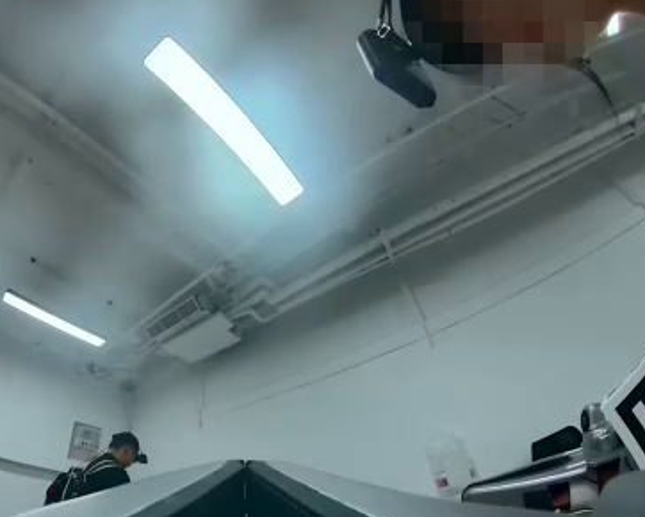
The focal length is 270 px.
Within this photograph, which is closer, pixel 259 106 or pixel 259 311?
pixel 259 106

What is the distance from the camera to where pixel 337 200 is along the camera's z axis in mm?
2959

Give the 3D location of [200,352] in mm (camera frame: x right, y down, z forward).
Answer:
(-1496, 1132, 2939)

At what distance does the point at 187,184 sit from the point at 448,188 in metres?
2.794

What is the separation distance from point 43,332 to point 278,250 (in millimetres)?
3632

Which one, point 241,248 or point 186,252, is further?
point 186,252

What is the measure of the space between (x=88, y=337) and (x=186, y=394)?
5.164ft

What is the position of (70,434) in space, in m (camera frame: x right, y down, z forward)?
(-3.642, 2.439, 2.238)

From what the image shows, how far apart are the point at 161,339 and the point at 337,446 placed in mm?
2317

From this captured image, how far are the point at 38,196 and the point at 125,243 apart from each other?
1.028 meters

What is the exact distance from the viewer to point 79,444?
2.268 metres

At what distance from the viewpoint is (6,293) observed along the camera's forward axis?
1.512 metres

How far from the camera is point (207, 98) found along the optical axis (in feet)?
4.461

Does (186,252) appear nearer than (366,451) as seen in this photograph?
No

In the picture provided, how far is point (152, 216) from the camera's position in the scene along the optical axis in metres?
2.334

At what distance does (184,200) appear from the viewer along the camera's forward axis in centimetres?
244.7

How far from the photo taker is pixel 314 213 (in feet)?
9.755

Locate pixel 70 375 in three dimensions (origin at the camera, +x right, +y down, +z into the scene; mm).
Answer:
(-3909, 1657, 2737)

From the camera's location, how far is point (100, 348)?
3008 mm

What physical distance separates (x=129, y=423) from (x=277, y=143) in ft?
16.002

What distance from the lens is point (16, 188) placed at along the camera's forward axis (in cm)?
159.0
